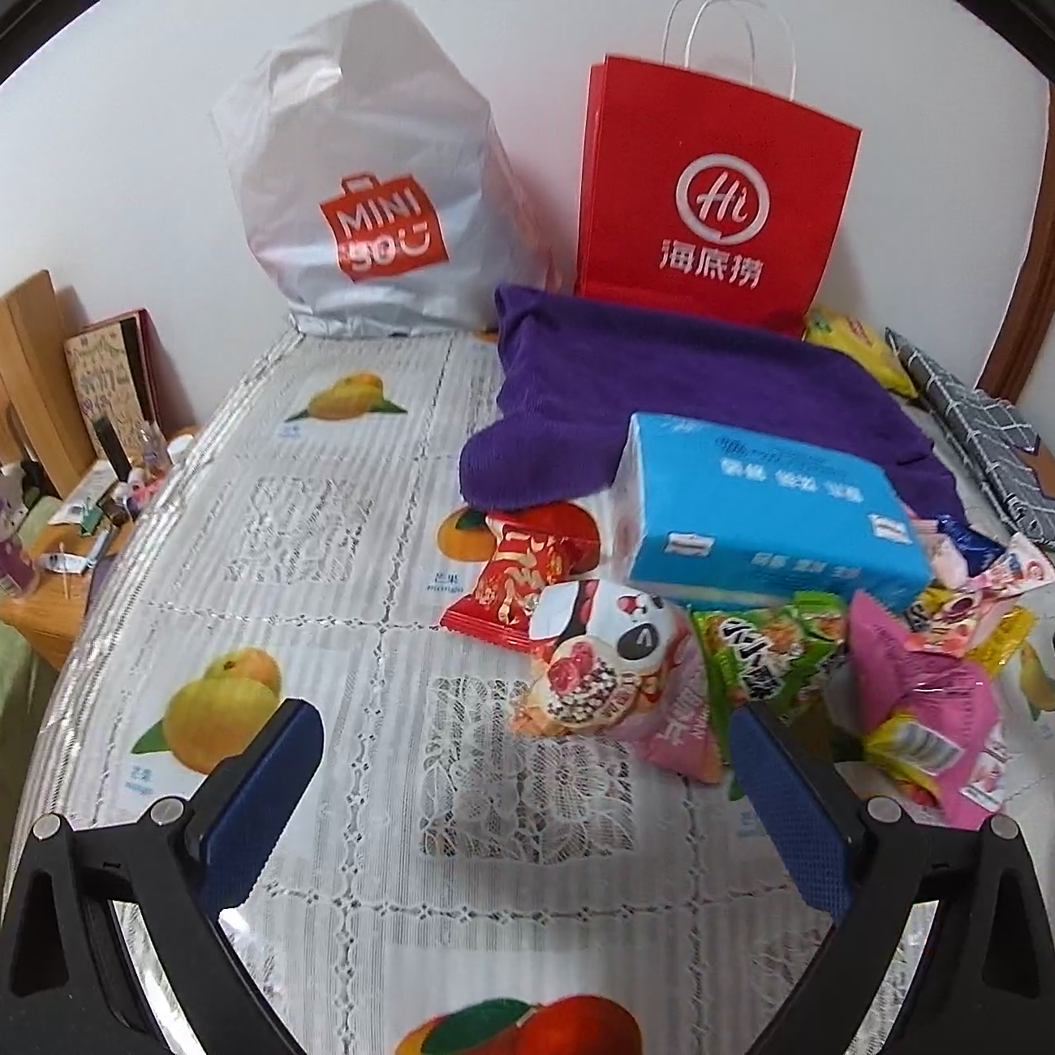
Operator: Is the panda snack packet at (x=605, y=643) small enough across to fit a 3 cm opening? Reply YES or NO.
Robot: NO
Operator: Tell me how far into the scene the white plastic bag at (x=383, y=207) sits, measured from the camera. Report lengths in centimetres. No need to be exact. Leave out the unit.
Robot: 31
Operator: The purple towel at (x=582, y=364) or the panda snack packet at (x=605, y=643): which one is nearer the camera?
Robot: panda snack packet
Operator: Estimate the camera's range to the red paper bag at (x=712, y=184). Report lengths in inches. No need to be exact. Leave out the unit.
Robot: 12
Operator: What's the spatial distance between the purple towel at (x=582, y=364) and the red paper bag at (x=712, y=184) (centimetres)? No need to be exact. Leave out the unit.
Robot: 21
